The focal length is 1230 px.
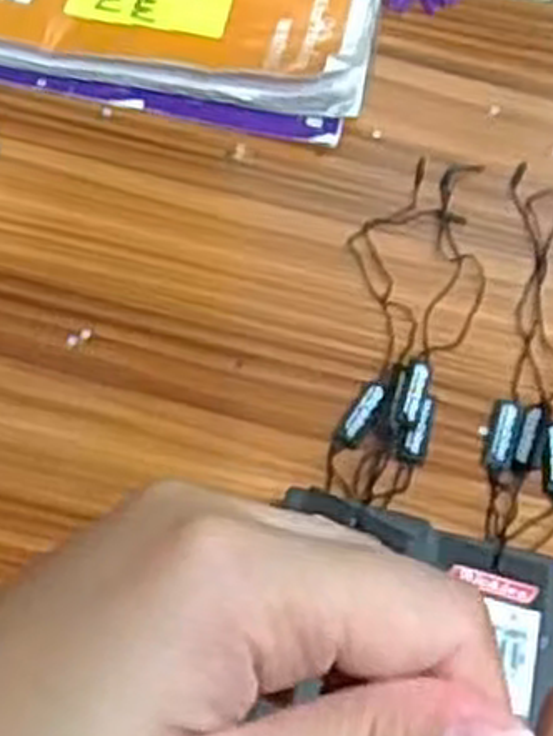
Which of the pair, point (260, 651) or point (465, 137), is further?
point (465, 137)

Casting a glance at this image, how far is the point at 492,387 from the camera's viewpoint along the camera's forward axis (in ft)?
1.524

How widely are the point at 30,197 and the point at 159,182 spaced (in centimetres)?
5.3

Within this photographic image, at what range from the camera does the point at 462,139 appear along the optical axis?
0.527 meters

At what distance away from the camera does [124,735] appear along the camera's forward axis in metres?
0.176

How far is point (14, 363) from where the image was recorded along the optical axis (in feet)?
1.504

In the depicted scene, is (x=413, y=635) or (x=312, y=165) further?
(x=312, y=165)

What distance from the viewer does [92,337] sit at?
46.7cm

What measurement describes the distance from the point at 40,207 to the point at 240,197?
8.2 cm

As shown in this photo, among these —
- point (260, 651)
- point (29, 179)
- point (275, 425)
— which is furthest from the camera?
point (29, 179)

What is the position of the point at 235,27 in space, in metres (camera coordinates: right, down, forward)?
(-0.018, -0.152, 0.537)

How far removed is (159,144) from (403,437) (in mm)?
170

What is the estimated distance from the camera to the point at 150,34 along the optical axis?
53.2 cm

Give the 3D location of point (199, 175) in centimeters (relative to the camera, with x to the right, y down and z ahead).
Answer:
(-3.3, -8.1, 51.1)

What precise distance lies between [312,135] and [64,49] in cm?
11.6

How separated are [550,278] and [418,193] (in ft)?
0.214

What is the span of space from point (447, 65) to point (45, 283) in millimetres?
209

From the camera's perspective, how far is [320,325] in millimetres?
476

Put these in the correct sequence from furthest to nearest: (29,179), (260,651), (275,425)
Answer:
(29,179), (275,425), (260,651)

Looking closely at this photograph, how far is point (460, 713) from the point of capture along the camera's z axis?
189mm

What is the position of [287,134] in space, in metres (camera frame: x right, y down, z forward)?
(0.005, -0.101, 0.522)

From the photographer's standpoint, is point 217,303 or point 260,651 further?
point 217,303

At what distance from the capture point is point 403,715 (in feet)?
0.616
